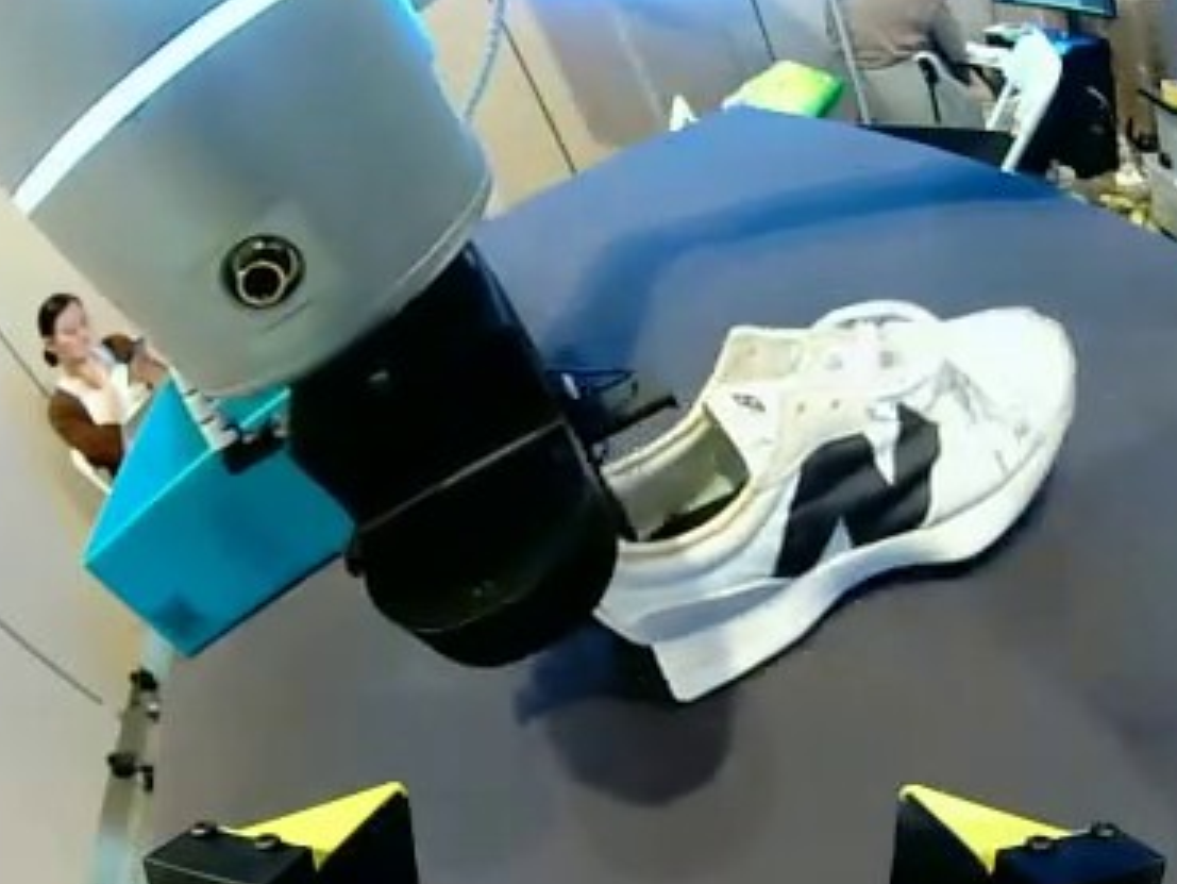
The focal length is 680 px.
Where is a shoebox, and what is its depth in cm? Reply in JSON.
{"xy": [199, 540], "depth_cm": 44.2}
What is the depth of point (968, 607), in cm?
30.1
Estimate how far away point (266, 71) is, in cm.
7.8
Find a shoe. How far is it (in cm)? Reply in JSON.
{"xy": [850, 448], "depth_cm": 28.2}
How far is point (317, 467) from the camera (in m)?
0.163
